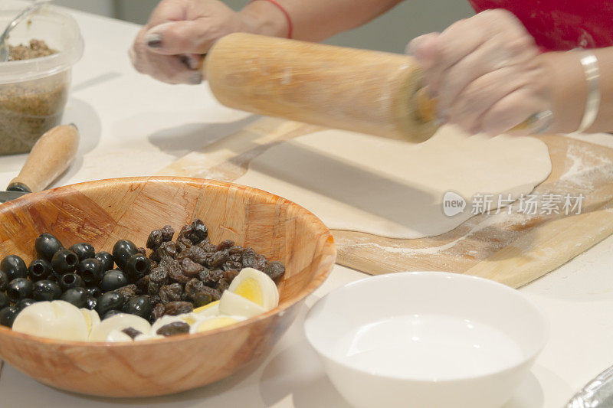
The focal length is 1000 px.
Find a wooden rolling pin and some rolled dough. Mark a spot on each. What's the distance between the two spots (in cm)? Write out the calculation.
Wooden rolling pin: pixel (322, 86), depth ~ 98.2 cm
Rolled dough: pixel (396, 177), depth ~ 107.9 cm
Gap across the image ~ 11.8 cm
Depth gap = 107.9 - 98.2 = 9.7 cm
Straight-line distance = sqrt(gap across the image**2 + depth gap**2) = sqrt(11.8**2 + 9.7**2) = 15.3 cm
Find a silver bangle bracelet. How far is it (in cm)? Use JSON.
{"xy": [591, 91], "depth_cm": 90.2}
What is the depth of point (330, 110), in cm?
98.6
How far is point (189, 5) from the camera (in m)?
1.169
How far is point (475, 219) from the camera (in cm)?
98.2
